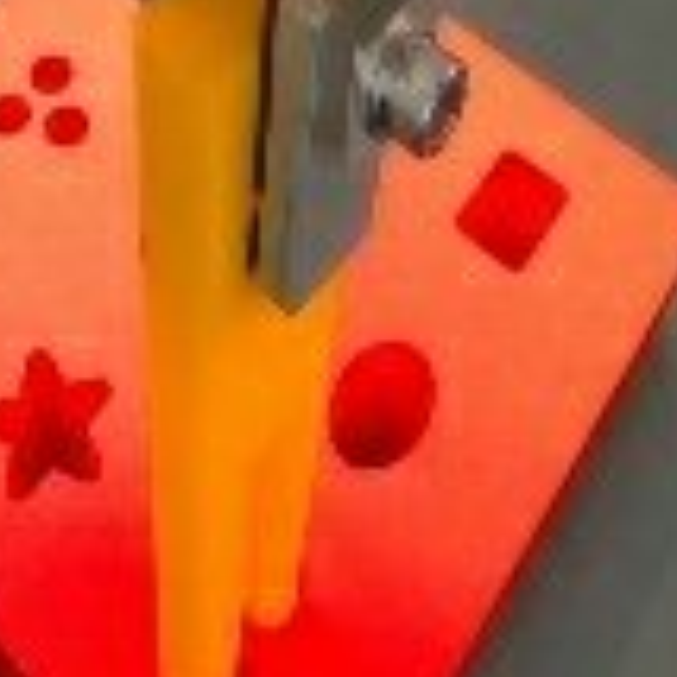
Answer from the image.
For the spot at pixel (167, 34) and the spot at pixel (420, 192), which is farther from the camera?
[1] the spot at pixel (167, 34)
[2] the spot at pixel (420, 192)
2
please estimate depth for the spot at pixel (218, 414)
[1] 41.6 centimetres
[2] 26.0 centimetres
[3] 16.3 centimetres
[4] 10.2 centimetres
3
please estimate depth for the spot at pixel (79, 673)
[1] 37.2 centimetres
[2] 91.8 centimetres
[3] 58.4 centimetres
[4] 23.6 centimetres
4
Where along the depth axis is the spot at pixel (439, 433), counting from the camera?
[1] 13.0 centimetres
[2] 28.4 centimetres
2
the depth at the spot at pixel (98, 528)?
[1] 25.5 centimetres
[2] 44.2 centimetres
1
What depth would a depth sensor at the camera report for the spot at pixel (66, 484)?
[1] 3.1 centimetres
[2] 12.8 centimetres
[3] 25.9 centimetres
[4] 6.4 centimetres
3
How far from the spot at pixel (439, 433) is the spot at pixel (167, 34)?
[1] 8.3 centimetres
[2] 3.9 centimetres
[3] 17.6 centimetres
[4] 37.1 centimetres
3
